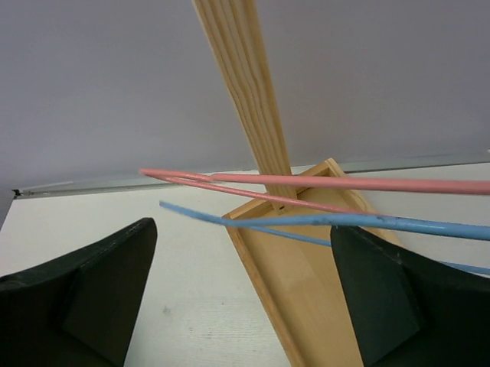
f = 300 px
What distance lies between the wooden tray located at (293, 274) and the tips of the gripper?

16.2 in

